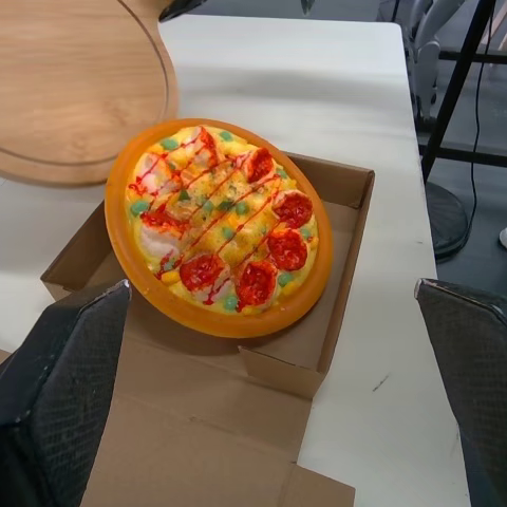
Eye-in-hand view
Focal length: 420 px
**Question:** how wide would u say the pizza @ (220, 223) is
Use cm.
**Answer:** 16.1cm

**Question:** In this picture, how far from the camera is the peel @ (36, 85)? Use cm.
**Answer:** 28.4cm

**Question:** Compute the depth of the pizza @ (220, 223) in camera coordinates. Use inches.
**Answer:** 10.8in

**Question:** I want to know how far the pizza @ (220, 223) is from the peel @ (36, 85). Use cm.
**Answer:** 15.9cm

